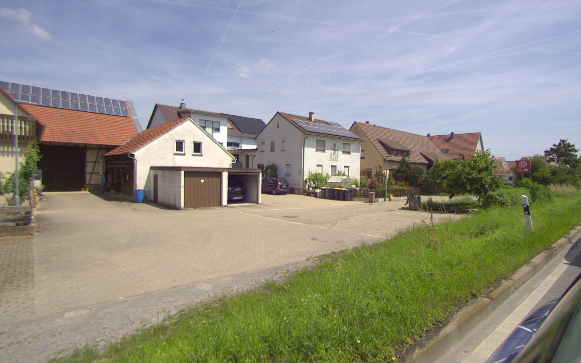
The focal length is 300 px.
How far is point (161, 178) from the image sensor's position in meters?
20.6

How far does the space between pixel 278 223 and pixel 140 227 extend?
18.5 ft

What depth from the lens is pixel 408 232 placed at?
9.39 meters

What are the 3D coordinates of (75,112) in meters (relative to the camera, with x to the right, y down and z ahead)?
(-22.16, -6.58, 31.59)

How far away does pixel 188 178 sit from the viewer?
18500 millimetres

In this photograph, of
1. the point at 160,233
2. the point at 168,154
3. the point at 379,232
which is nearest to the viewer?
the point at 160,233

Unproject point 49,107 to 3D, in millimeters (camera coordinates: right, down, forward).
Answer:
(-24052, -6905, 30495)

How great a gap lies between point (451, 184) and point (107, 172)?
3138cm

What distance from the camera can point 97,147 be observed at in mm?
30749

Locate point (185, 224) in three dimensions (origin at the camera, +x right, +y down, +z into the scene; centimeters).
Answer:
(-423, 187, 1253)

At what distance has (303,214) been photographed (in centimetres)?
1734

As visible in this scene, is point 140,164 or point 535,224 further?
point 140,164

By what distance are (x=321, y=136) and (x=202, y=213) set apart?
69.5 ft

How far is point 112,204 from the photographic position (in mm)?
20336

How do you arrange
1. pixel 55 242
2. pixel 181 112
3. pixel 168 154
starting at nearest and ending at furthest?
pixel 55 242
pixel 168 154
pixel 181 112

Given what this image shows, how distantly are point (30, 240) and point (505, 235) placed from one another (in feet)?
41.4

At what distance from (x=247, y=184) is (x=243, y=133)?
2016 cm

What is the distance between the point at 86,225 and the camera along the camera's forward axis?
11935mm

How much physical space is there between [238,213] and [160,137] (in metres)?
10.7

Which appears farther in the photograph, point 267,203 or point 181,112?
point 181,112

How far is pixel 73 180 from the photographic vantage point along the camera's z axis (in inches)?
1161

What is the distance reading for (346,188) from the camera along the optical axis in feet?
91.6

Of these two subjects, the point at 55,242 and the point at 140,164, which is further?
the point at 140,164
